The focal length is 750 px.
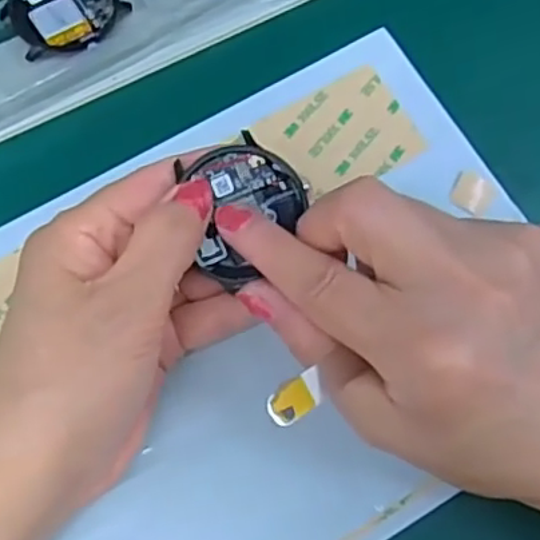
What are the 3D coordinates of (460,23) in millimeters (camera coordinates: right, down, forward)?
(82, -107, 328)

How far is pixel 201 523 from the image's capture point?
0.267 meters

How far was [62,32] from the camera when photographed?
298 mm

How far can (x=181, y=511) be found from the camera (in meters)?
0.268

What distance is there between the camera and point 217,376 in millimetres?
275

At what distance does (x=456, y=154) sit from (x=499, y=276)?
0.369ft

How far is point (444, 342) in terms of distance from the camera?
0.199 meters

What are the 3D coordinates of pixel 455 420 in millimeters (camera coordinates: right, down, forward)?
(49, 40, 206)

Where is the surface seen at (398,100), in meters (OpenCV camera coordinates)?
(0.053, -0.071, 0.315)

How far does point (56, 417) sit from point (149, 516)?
0.076 meters

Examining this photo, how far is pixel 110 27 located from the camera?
302mm

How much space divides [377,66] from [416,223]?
131mm

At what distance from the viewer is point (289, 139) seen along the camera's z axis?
0.305 meters

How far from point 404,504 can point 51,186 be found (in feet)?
0.601

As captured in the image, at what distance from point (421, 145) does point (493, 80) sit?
0.043 metres

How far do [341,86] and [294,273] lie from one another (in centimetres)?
12.2

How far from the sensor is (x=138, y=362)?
21.6 cm

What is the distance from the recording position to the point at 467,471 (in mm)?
221
